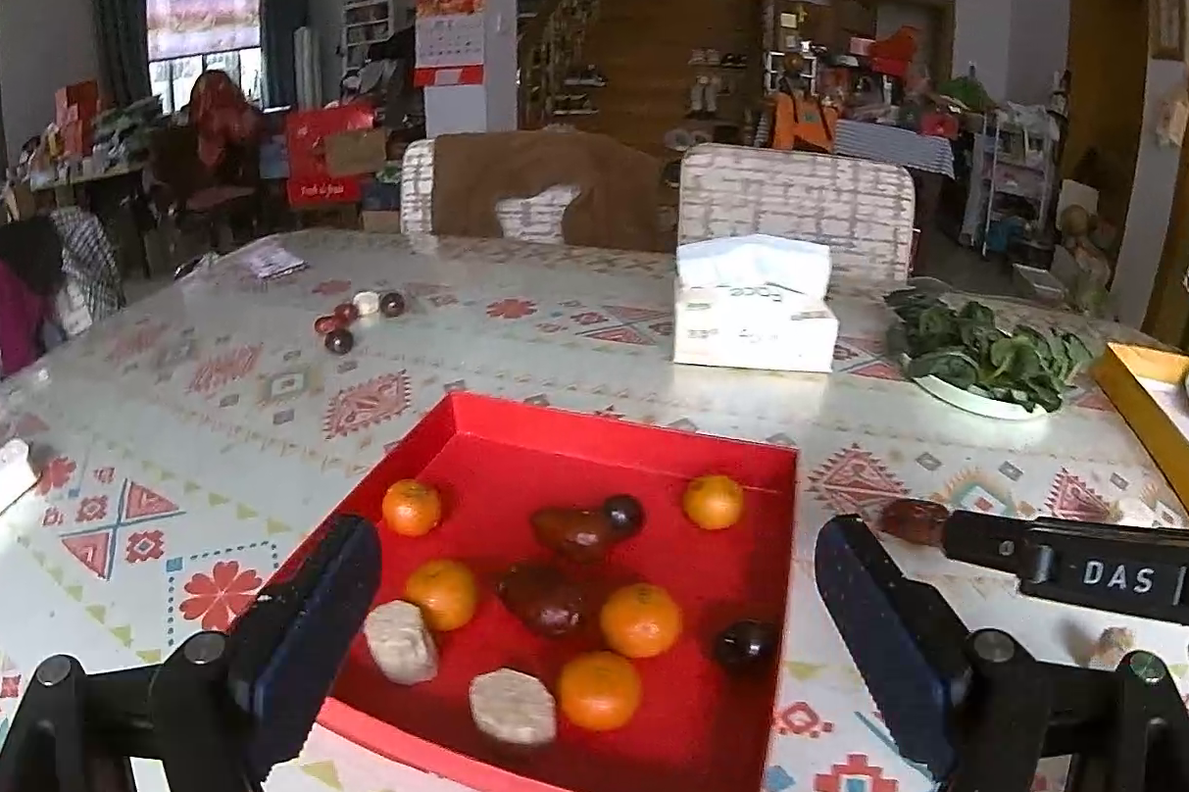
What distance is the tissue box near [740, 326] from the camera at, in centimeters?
48.1 centimetres

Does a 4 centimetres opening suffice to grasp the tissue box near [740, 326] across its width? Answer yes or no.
no

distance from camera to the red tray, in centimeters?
19.6 centimetres

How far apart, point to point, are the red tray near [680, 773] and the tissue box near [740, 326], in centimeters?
35.1 centimetres

